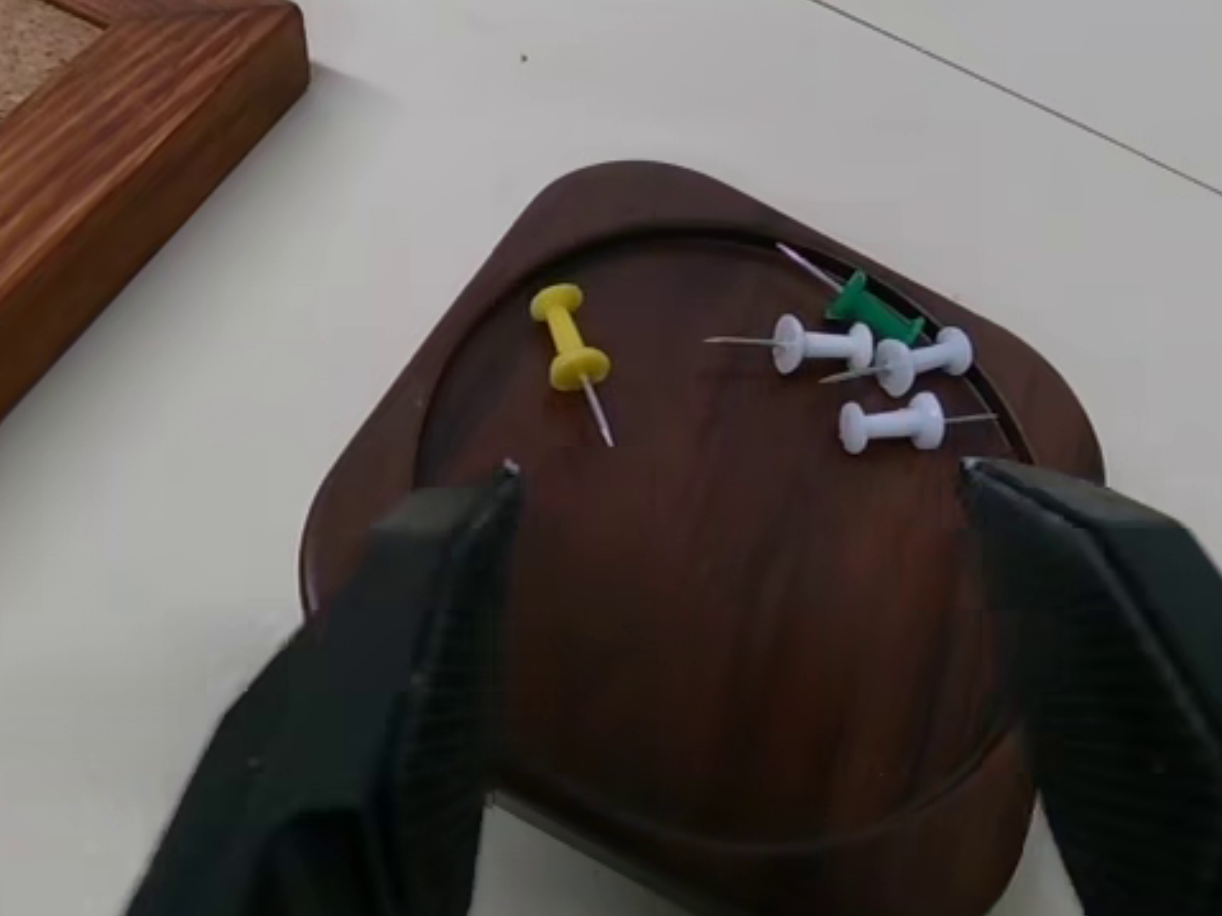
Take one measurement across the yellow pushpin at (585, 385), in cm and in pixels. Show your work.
True size ≈ 2.7 cm
Edge pixels: (546, 290), (610, 446)
Apparent size = √((610 - 546)² + (446 - 290)²) = 169 px
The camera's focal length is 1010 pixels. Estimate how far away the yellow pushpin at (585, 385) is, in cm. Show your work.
Distance from the camera = focal length · true size / apparent size = 1010 · 2.7 / 169 = 16.1 cm
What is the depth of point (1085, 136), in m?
0.22
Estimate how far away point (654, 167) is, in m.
0.18
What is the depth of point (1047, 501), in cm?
8.4
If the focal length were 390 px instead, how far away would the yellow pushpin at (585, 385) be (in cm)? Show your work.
Distance from the camera = focal length · true size / apparent size = 390 · 2.7 / 169 = 6.2 cm
